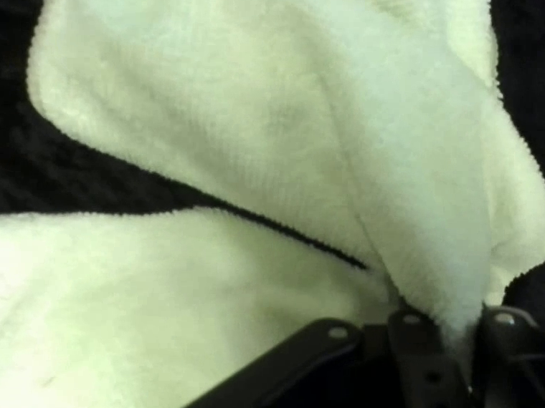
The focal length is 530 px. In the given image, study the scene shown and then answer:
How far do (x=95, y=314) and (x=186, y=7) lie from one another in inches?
3.75

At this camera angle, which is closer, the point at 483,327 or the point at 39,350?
the point at 483,327

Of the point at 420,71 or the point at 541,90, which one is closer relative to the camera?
the point at 420,71

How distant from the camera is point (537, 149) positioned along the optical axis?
0.566ft

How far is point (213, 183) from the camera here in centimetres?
16.5

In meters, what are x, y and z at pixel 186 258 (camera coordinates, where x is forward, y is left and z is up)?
(0.170, 0.027, -0.017)

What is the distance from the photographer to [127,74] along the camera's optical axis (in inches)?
5.89

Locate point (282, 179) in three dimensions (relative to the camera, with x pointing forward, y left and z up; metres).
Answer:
(0.151, -0.003, 0.007)

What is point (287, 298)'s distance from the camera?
6.35 inches

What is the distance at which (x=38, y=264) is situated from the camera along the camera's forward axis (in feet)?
0.566

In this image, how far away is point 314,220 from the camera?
0.155 m

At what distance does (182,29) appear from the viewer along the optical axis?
14.2 cm

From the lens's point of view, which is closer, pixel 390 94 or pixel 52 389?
pixel 390 94

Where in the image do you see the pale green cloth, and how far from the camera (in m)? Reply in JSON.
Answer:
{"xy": [295, 130], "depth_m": 0.145}

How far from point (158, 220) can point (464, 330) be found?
0.101m

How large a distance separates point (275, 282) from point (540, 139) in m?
0.102

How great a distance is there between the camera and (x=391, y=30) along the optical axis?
5.37 inches

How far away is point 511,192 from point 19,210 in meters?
0.160
